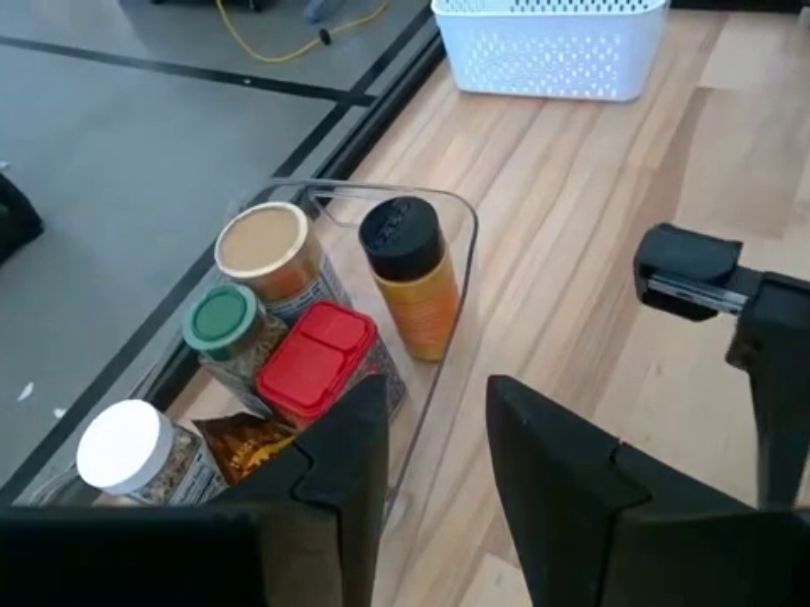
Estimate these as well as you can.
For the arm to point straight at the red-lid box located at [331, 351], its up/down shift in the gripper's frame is 68 mm down.
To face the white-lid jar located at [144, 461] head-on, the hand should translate 127 mm left and 99 mm down.
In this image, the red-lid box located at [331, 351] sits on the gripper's left.
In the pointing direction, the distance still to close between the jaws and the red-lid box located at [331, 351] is 175 mm.
